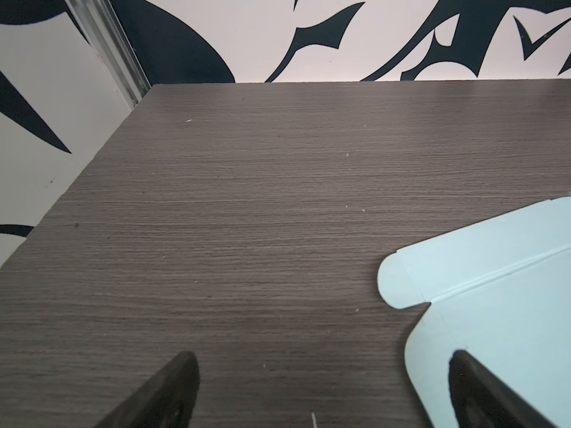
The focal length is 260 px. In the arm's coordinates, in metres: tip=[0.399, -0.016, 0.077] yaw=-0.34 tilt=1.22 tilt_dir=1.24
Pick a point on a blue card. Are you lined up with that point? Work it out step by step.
Blue card: at (541, 319)
Spot straight below the gripper: (321, 405)
Offset right in the image ≈ 0.140 m
Offset up in the image ≈ 0.041 m
Image right, in the arm's axes = (cos(yaw), sin(yaw)) = (cos(-0.34), sin(-0.34)) = (0.943, -0.333)
Image up, in the arm's axes = (-sin(yaw), cos(yaw)) = (0.333, 0.943)
Move = offset right × image right + offset up × image up = 0.140 × (0.943, -0.333) + 0.041 × (0.333, 0.943) = (0.146, -0.008) m
Target = tip + move = (0.399, -0.016) + (0.146, -0.008) = (0.545, -0.024) m
Distance to move = √(0.146² + (-0.008)²) = 0.146 m
Lined up (within 0.02 m)? 0.146 ≥ 0.02, so no
